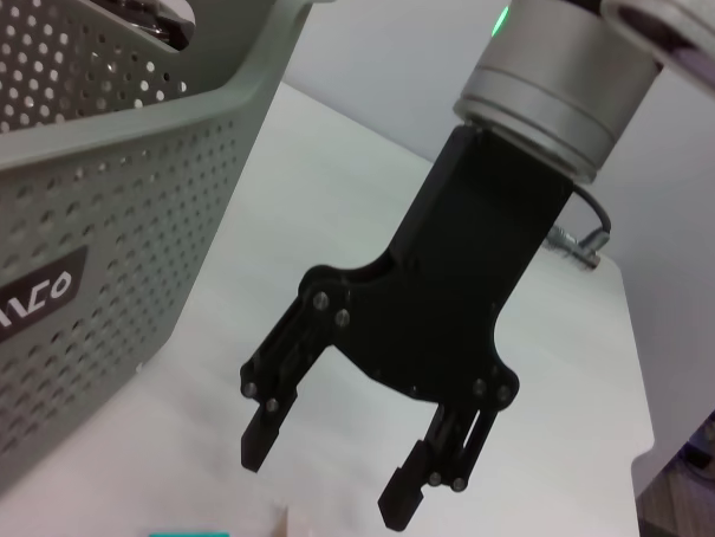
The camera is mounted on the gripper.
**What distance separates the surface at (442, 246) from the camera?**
24.4 centimeters

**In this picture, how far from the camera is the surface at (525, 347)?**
56.3 centimeters

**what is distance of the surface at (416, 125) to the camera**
85.8 centimeters

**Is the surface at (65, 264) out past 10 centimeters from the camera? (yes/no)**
yes

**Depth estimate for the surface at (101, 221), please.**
21.3 centimeters

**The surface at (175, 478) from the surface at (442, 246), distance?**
15.4 centimeters

